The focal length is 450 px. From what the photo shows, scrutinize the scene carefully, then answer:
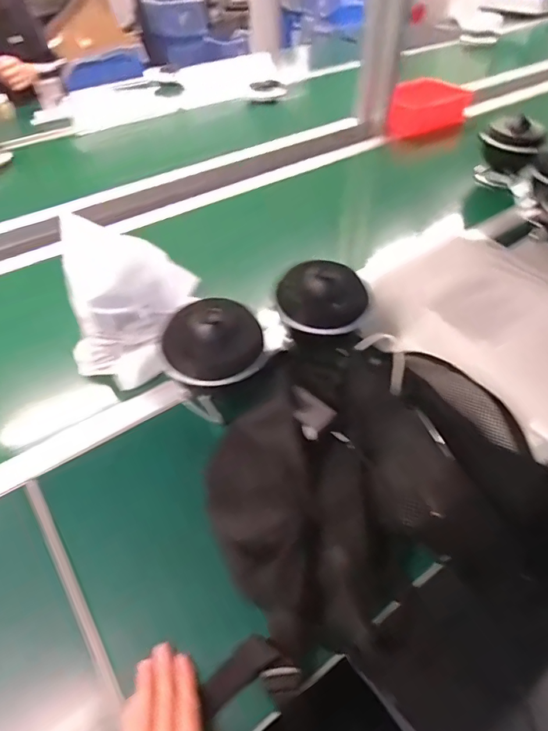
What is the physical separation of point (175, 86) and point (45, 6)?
120.5 centimetres

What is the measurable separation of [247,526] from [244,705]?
0.14m

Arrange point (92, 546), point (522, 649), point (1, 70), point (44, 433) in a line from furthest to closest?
1. point (44, 433)
2. point (1, 70)
3. point (522, 649)
4. point (92, 546)

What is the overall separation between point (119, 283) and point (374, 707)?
622mm

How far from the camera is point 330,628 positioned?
1.322 ft

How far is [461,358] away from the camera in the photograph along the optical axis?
0.60m

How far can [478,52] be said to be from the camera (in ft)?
6.81

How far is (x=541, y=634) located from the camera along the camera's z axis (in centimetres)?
84.4

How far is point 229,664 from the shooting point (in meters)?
0.39

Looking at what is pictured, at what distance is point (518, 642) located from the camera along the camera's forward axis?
85.9 centimetres

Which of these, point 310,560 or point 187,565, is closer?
point 310,560

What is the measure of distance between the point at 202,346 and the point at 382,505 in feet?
0.88

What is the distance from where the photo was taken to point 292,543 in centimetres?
42.1

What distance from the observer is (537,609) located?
84.4 centimetres

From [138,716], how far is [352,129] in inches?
51.40

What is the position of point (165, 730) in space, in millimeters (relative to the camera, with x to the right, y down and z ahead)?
(-86, 291, 360)

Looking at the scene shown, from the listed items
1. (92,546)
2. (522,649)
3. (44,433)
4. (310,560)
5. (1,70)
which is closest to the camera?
(310,560)

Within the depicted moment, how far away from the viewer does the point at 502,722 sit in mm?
846

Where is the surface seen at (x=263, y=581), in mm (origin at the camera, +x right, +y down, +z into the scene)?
(-10, 198, 413)

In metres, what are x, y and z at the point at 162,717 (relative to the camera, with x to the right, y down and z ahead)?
(-0.091, 0.287, 0.368)

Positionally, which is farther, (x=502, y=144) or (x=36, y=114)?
(x=36, y=114)

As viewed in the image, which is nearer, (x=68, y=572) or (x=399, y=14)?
(x=68, y=572)

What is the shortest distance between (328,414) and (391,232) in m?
0.97
